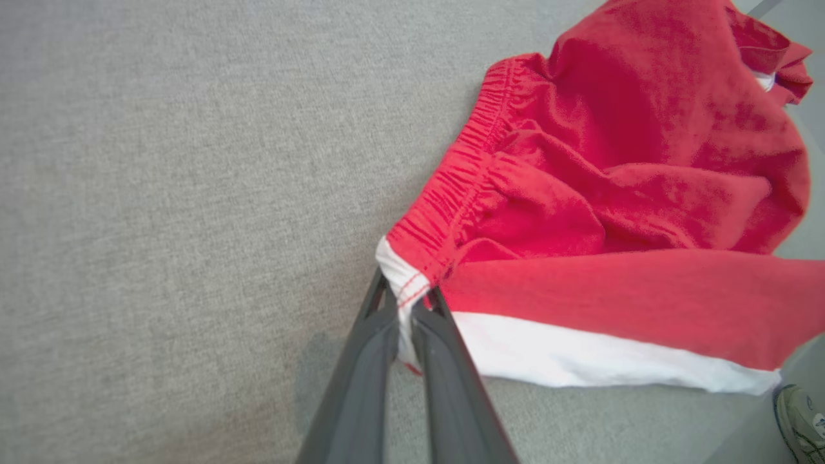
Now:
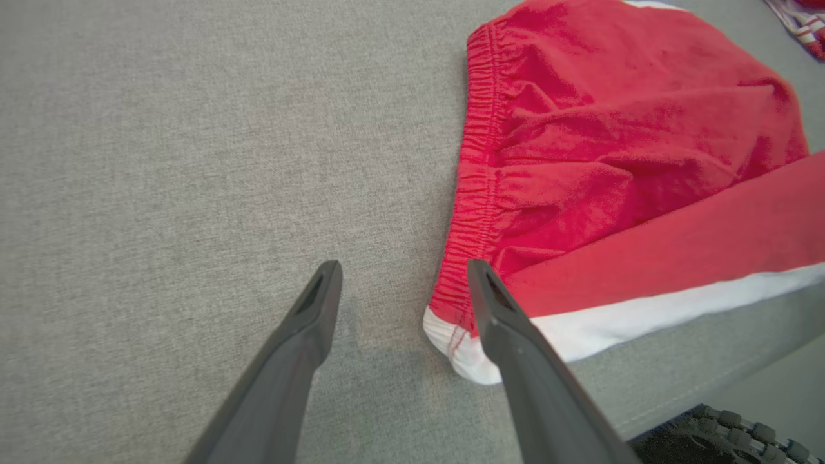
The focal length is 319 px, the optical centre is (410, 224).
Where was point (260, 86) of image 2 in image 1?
[66, 240]
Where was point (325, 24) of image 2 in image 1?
[172, 130]
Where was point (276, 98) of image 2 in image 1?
[90, 260]
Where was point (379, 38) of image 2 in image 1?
[249, 149]
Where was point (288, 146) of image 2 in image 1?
[104, 340]
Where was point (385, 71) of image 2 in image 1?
[256, 201]
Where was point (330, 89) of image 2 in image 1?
[173, 237]
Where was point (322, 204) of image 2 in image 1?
[156, 428]
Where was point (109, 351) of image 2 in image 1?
out of view
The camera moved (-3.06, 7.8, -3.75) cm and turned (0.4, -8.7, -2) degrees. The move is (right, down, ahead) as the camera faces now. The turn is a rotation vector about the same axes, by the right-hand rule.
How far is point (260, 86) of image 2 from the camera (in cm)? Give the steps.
Same point in image 1: (66, 240)
Lens distortion: too large to triangulate
Depth by eye ≈ 17.1 cm
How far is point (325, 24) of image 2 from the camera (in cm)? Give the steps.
Same point in image 1: (172, 130)
Lens distortion: small
Corrected for the turn = (172, 130) rotated by (-0.4, 8.7, 2) degrees = (243, 134)
Disparity in y = 134 − 24 = 110 px
Pixels from centre = 134 − 224 = -90 px
Depth = (focal length × move down − pixels from centre × move ahead) / disparity = (319 × 7.8 − (-90) × (-3.75)) / 110 = (2488.2 − 337.5) / 110 = 2150.7 / 110 = 19.6 cm
